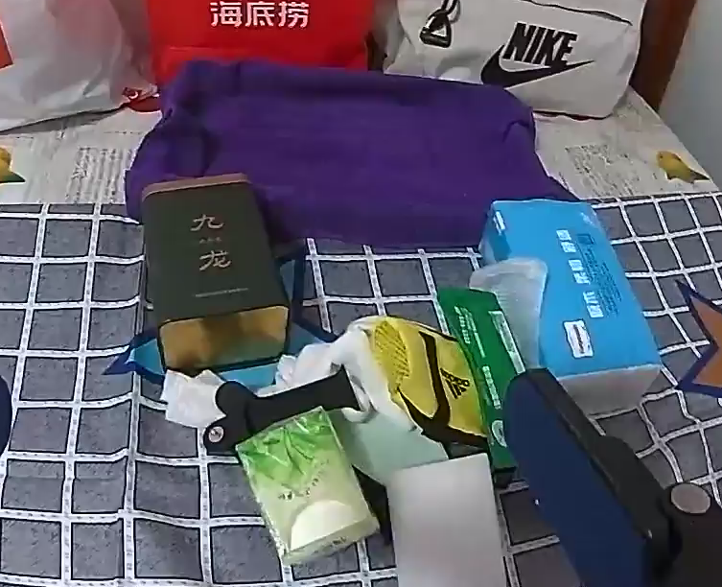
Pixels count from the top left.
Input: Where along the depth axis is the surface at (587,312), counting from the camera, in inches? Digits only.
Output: 14.5
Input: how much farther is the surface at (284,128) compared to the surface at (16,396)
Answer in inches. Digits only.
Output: 8.4
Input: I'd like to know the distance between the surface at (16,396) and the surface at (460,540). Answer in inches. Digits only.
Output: 10.9
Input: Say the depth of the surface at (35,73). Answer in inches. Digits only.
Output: 17.2
